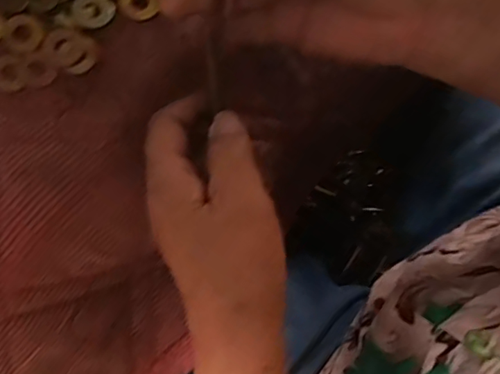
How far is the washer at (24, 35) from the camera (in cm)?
28.9
